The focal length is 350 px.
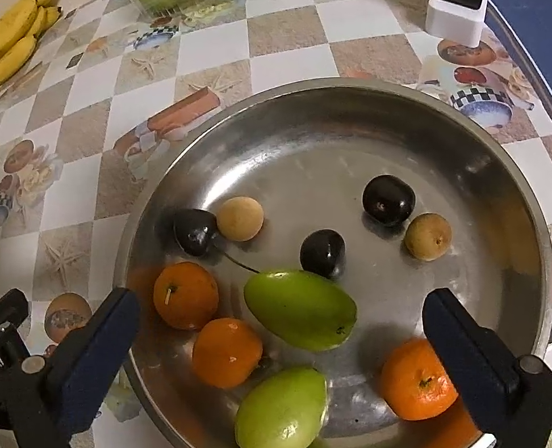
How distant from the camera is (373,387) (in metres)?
0.165

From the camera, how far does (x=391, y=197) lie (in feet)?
0.574

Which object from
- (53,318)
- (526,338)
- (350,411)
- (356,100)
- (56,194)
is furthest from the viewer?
(56,194)

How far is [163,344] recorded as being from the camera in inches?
7.17

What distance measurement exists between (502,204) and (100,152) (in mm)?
295

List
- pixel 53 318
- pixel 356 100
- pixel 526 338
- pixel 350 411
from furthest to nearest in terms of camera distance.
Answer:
pixel 53 318 → pixel 356 100 → pixel 350 411 → pixel 526 338

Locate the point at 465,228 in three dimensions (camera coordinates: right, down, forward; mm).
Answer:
(109, 4, 179)

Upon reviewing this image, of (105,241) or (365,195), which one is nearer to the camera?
(365,195)

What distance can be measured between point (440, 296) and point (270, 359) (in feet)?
0.370

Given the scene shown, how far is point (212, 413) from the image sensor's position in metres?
0.168

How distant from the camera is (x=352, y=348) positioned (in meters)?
0.175

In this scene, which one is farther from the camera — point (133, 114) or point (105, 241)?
point (133, 114)

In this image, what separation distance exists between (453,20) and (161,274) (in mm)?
279

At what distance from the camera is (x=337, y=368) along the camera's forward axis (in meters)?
0.173

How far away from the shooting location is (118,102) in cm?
27.9

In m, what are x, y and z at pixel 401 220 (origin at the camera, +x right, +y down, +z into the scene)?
(0.067, -0.001, 0.180)

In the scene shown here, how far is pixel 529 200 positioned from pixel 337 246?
10.7 centimetres

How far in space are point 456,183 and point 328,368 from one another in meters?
0.128

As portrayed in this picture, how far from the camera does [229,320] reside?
169 millimetres

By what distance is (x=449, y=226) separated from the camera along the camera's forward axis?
16.8 centimetres

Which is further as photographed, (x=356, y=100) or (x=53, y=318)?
(x=53, y=318)

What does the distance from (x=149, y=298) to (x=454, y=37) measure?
297 mm

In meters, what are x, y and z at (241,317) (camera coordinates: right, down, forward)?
(-0.019, 0.053, 0.193)
